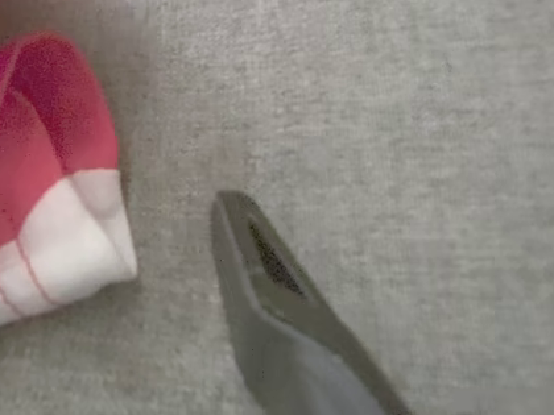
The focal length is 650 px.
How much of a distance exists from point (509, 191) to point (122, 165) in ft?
0.191

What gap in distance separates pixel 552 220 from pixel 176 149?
0.180 ft

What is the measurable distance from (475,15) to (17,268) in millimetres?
89

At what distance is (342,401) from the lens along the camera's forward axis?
2.96 inches

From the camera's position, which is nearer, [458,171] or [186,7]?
[458,171]

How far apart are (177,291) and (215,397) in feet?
0.053

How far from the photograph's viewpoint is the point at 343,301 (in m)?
0.098

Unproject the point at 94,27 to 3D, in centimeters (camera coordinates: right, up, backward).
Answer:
(-3.7, 3.8, -13.0)

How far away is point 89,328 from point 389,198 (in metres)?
0.049

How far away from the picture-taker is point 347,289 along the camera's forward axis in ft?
0.323

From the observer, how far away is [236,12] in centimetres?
12.9

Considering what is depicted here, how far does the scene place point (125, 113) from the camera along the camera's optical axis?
0.386ft

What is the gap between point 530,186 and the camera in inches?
4.16

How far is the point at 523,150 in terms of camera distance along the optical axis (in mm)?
109

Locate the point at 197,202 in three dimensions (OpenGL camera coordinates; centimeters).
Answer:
(-1.3, 0.1, -10.7)

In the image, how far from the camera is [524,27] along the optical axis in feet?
0.398

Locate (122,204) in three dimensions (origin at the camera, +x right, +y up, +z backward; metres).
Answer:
(-0.025, 0.000, -0.107)

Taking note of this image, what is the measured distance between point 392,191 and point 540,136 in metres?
0.023

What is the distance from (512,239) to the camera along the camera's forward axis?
102 millimetres
